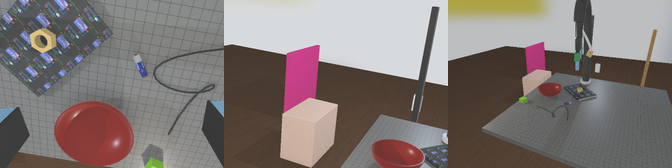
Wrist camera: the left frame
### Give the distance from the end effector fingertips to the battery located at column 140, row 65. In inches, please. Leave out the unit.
9.9

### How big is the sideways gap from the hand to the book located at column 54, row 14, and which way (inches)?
5.0 left

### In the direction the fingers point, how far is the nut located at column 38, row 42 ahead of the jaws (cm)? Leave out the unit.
24.5

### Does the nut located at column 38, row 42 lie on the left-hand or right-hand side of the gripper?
left

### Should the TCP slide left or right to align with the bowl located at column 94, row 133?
left

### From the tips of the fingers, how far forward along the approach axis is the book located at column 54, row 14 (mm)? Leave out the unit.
253

